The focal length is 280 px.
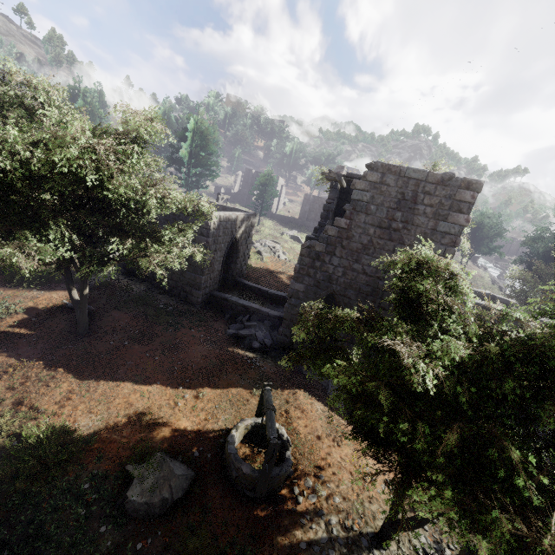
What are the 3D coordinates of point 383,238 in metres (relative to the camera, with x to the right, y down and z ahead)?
(4.43, -1.65, 11.57)

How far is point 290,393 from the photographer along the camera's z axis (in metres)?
11.0

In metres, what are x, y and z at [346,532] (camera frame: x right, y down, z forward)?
(1.76, 6.51, 7.09)

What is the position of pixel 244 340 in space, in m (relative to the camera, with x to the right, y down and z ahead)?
(-1.65, 3.18, 14.05)

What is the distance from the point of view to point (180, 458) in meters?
7.72

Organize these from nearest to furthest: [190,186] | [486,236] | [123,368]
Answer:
[123,368] < [190,186] < [486,236]

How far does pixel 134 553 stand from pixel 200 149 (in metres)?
29.8

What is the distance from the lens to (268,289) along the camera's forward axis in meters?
18.7

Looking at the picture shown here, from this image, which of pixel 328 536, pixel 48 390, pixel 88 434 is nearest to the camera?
pixel 328 536

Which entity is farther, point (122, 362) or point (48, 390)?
point (122, 362)

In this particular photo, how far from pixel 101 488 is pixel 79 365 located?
13.9ft

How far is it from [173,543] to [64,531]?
228 centimetres

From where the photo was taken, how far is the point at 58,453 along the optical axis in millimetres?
7016

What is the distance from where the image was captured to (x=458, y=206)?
34.6 feet

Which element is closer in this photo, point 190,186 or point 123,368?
point 123,368

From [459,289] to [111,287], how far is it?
49.0 feet

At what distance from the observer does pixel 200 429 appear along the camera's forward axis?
8773 mm

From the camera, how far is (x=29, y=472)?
21.8 feet

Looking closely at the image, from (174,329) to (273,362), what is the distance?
486 centimetres

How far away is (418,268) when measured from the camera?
520 centimetres

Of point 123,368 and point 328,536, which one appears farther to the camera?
point 123,368

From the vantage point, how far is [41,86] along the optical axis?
27.9 ft

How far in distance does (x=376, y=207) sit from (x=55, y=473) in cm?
1293
